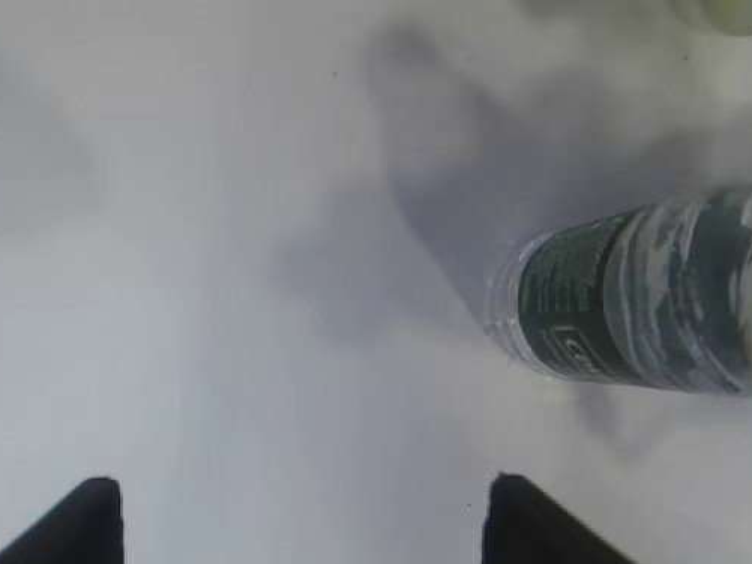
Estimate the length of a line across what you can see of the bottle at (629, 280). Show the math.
Actual size ≈ 5.0 cm
Opposite edges: (629, 212), (629, 383)
Size in pixels = 383 - 212 = 171 px
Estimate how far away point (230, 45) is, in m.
0.274
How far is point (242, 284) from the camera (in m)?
0.274
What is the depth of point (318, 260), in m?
0.279
